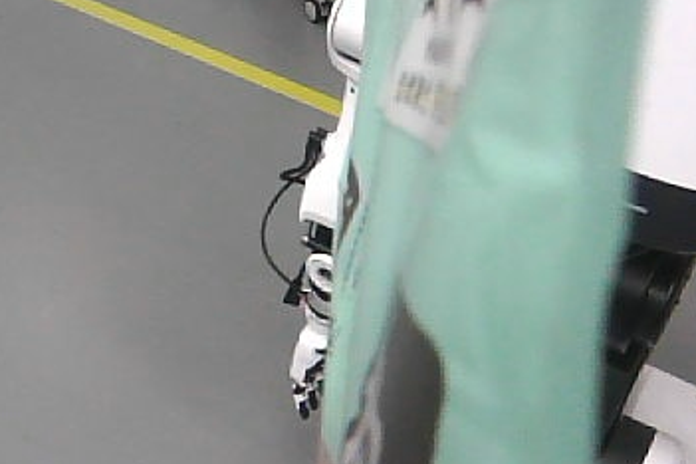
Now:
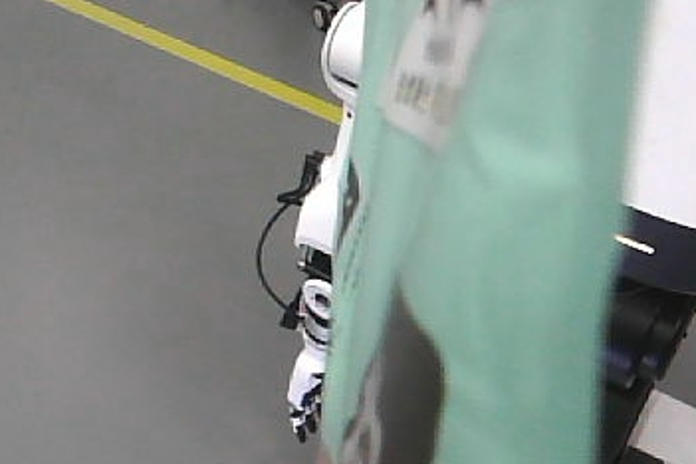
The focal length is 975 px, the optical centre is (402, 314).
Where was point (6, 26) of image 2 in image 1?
[3, 21]
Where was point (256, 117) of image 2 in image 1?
[252, 109]
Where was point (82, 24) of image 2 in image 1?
[77, 19]
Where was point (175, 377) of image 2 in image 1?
[177, 361]
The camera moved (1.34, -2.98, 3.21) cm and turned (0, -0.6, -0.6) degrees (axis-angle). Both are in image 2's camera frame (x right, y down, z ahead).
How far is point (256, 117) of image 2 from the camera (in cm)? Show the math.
Match in image 1: (252, 109)
Lens distortion: small
With the camera's turn undone = (252, 109) rotated by (0, 0.6, 0.6) degrees = (265, 108)
Disparity in x = 265 - 256 = 9 px, too small to triangulate
Depth by eye ≈ 212.5 cm
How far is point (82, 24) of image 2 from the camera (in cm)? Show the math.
Match in image 1: (77, 19)
Lens distortion: small
With the camera's turn undone = (77, 19) rotated by (0, 0.6, 0.6) degrees = (91, 17)
Disparity in x = 91 - 82 = 9 px, too small to triangulate
Depth by eye ≈ 231.6 cm
